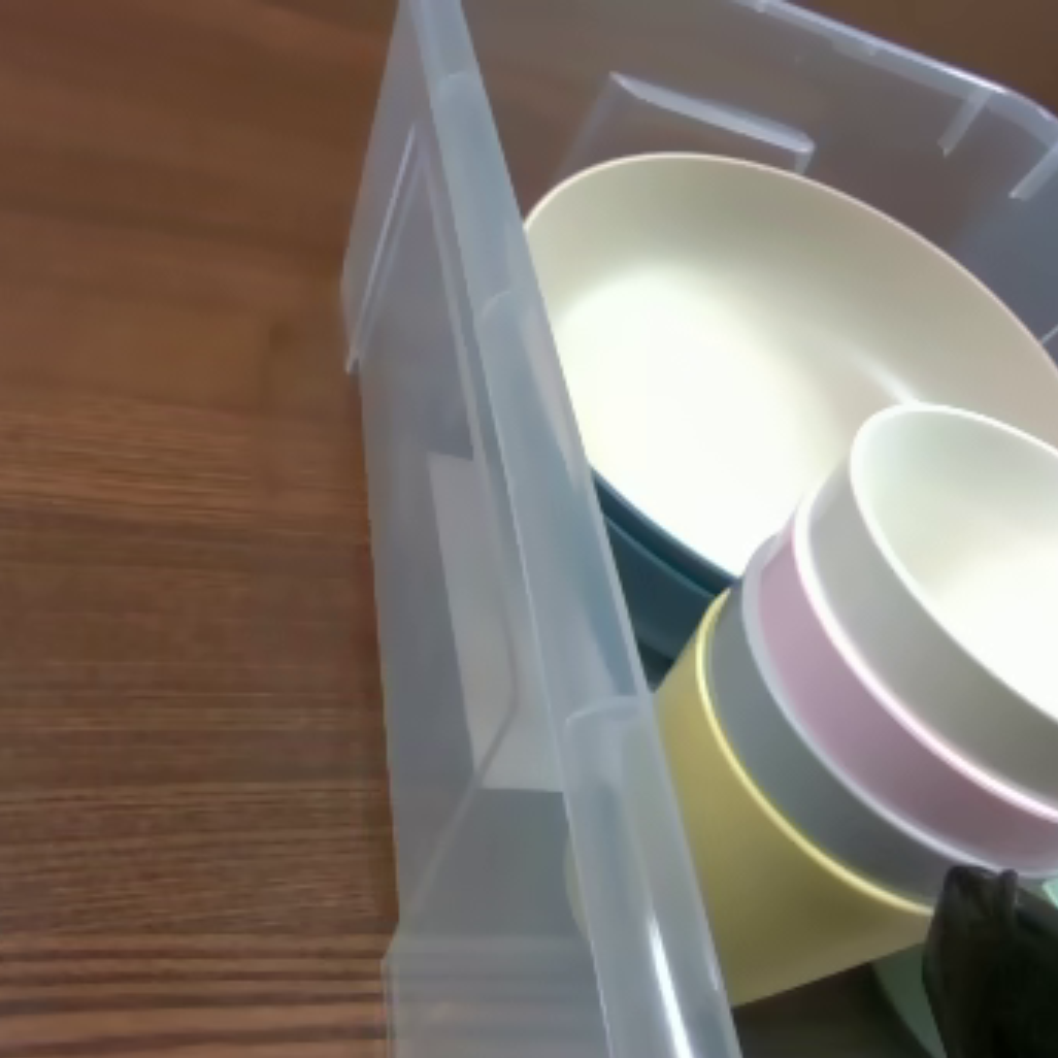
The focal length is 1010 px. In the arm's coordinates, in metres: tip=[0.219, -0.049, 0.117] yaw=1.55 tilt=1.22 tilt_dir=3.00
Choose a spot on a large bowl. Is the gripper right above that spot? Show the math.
Large bowl: pixel (759, 310)
Going straight down, the gripper lands: below the picture
Gap right in the picture ≈ 0.149 m
Gap up in the picture ≈ 0.286 m
Picture right, in the arm's axes = (cos(yaw), sin(yaw)) = (cos(1.55), sin(1.55)) = (0.021, 1.000)
Picture up, in the arm's axes = (-sin(yaw), cos(yaw)) = (-1.000, 0.021)
Move = gap right · picture right + gap up · picture up = 0.149 · (0.021, 1.000) + 0.286 · (-1.000, 0.021) = (-0.283, 0.155) m
Target = tip + move = (0.219, -0.049) + (-0.283, 0.155) = (-0.064, 0.106) m
Length of the move = √((-0.283)² + 0.155²) = 0.323 m
Lined up (within 0.02 m)? 0.323 ≥ 0.02, so no
